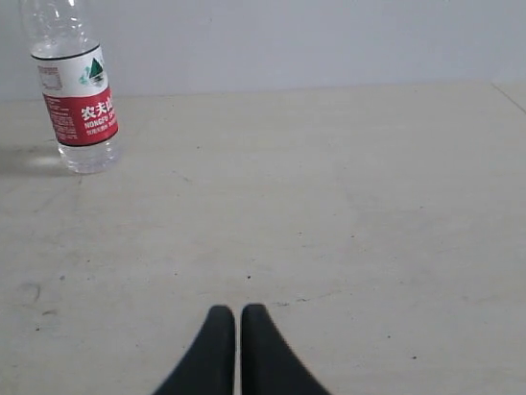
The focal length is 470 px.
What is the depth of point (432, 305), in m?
0.34
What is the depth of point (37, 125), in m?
0.61
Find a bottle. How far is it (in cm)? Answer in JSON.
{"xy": [64, 47], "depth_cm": 43.4}
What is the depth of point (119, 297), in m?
0.36
